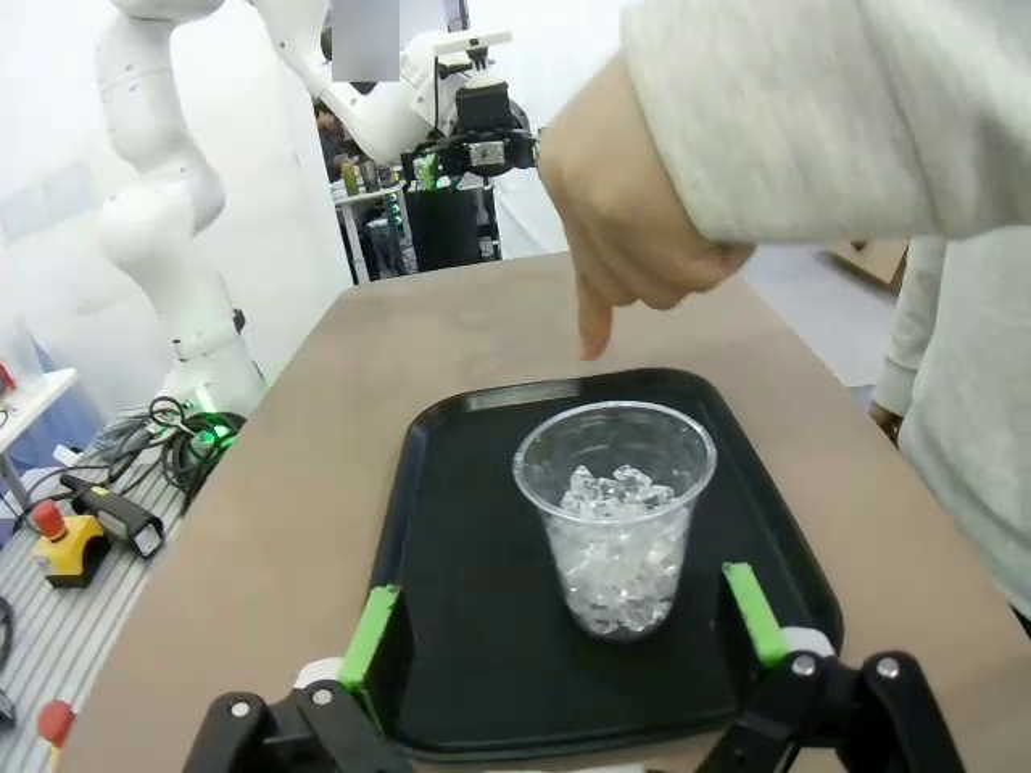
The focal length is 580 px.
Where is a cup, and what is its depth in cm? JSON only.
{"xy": [617, 551], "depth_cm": 25.1}
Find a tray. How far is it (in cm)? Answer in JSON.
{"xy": [509, 683], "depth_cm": 27.9}
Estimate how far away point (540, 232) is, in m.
2.33
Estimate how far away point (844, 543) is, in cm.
31.9
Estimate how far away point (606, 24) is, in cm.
197.6
